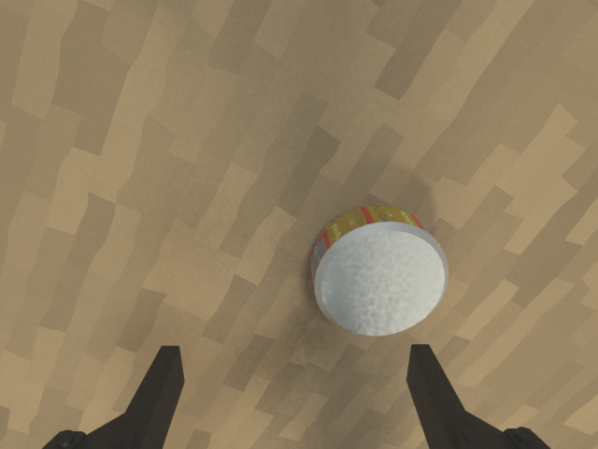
Query: Tell me if the can @ (377, 270) is beyond 11 cm from the camera.
Result: Yes
Query: Can you tell how far the point at (558, 107) is from the camera, in centimeters?
Result: 24.0 cm
Query: Say the depth of the point at (167, 190). Measure in centimeters.
Result: 24.9 cm
